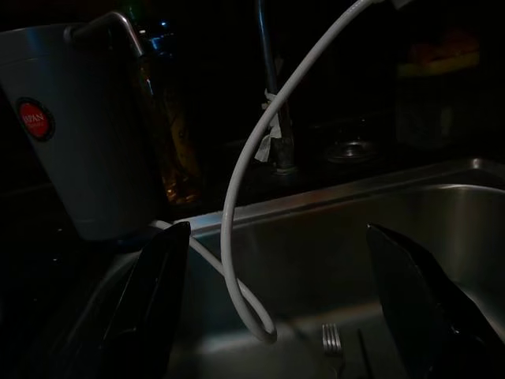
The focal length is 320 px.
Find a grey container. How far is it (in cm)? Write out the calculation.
Location: (91, 158)
Edge pixels: (32, 28), (138, 228)
Apparent size = sqrt((138 - 32)^2 + (228 - 28)^2) = 226 px
Actual size ≈ 24.4 cm
Depth = focal length * actual size / apparent size = 320 * 24.4 / 226 = 34.5 cm
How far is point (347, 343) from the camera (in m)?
0.462
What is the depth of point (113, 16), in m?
0.263
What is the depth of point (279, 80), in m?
0.448
